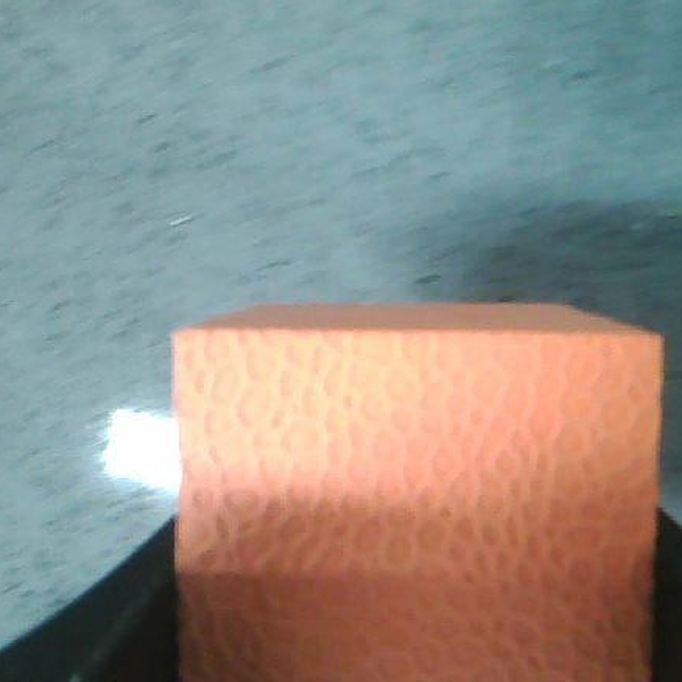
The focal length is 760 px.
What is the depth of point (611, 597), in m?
0.094
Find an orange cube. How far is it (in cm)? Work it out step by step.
Position in the image: (418, 517)
Edges: (178, 517), (654, 517)
Size in the image = 654 − 178 = 476 px
Real size ≈ 5.8 cm
Distance from the camera = focal length × real size / size in the image = 760 × 5.8 / 476 = 9.3 cm
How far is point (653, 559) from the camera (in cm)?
9.4
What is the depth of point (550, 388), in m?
0.093
